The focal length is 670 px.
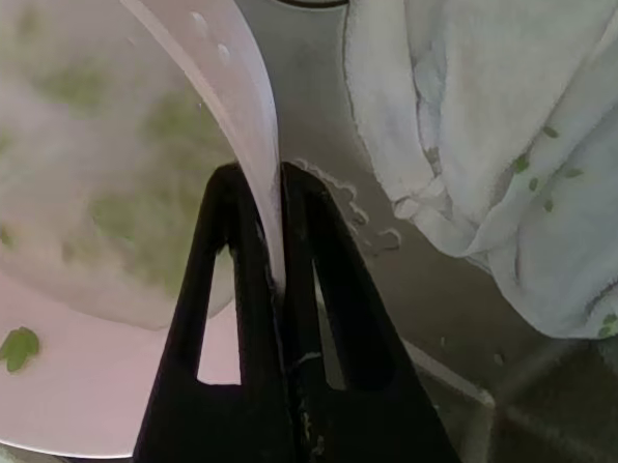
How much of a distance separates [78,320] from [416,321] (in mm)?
314

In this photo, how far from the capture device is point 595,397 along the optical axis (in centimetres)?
39.7

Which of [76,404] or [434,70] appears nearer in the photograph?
[76,404]

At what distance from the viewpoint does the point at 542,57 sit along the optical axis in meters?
0.329

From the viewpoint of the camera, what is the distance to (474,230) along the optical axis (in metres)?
0.394

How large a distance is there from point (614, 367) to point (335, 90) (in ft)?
0.713

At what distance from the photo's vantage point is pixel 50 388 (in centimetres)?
18.2

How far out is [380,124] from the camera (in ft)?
1.256

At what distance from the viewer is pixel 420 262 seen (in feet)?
1.457

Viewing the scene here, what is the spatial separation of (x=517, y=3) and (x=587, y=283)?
0.529 feet

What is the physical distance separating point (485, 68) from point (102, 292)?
22.7 centimetres

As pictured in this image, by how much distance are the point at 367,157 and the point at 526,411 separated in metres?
0.194

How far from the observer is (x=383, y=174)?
40.2 cm

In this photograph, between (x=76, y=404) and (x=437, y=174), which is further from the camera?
(x=437, y=174)

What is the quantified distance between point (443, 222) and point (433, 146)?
52 millimetres

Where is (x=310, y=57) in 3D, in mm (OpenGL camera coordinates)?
(0, 102, -395)

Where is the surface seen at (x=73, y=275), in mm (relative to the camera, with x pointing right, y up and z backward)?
(-71, -13, -194)

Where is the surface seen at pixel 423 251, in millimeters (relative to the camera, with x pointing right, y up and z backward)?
(70, -12, -439)

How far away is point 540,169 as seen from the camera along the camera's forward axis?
14.37 inches

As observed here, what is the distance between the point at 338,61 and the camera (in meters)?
0.388
